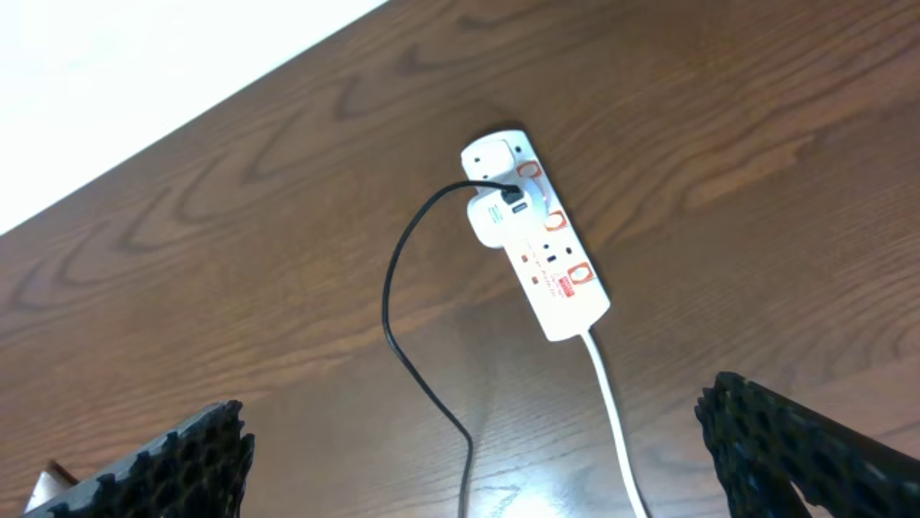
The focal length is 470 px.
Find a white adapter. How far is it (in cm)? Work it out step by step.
Location: (522, 223)
Edges: (478, 139), (577, 334)
Apparent size = √((577 − 478)² + (334 − 139)²) = 219 px
Physical size ≈ 20.6 cm
Distance = focal length × physical size ÷ apparent size = 470 × 20.6 ÷ 219 = 44.2 cm
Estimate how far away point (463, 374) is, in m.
0.469
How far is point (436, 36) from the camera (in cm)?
50.6
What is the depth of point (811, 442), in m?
0.065
